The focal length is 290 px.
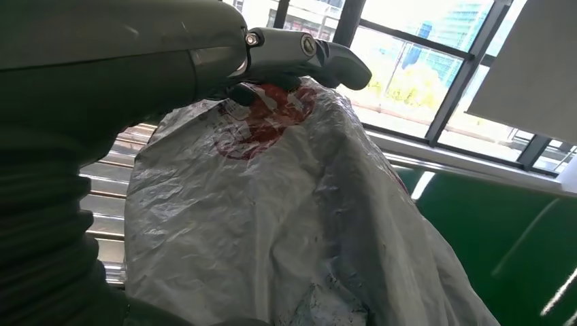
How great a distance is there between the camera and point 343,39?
293.2 cm
